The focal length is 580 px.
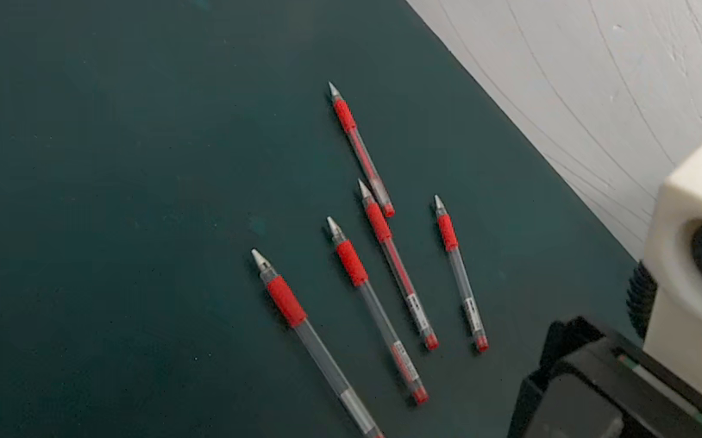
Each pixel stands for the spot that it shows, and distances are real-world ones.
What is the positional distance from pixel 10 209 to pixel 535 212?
40.9cm

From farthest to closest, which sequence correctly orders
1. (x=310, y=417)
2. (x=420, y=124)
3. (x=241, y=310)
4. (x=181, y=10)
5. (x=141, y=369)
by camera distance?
(x=420, y=124) → (x=181, y=10) → (x=241, y=310) → (x=310, y=417) → (x=141, y=369)

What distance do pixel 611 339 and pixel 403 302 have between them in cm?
25.3

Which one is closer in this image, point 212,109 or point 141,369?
point 141,369

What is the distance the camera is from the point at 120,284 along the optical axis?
13.30 inches

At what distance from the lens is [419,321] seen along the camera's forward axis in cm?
40.3

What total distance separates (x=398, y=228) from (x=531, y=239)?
15.1 centimetres

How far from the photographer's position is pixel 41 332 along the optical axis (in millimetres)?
308

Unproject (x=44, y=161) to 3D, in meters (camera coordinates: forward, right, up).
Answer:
(0.361, -0.157, 0.032)

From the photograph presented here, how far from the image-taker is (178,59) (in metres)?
0.461

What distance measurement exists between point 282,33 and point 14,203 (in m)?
0.271

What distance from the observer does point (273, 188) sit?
0.423 m

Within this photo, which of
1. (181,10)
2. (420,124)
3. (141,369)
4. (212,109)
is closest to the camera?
(141,369)

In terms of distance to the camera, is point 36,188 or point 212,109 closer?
point 36,188

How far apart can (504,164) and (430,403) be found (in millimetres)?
292

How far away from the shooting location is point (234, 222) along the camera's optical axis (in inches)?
15.46

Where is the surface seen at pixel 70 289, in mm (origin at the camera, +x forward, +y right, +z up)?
(326, -128, -29)

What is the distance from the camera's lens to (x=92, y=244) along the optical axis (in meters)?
0.345

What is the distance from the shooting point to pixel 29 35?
1.344ft

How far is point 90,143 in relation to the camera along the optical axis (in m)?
0.381

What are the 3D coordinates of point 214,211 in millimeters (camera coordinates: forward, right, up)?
(391, -78, 7)

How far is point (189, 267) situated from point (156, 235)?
25mm
